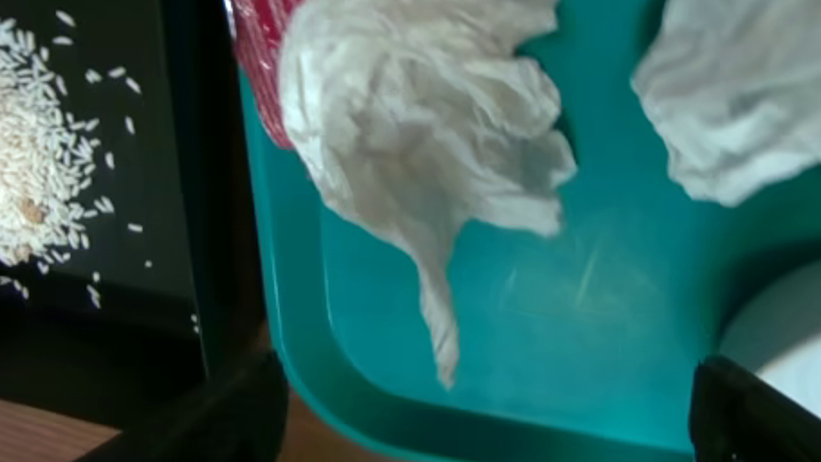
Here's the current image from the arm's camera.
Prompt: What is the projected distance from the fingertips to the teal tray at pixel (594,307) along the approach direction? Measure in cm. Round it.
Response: 8

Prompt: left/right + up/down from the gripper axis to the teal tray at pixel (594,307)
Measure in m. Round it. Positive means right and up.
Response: [0.03, -0.05]

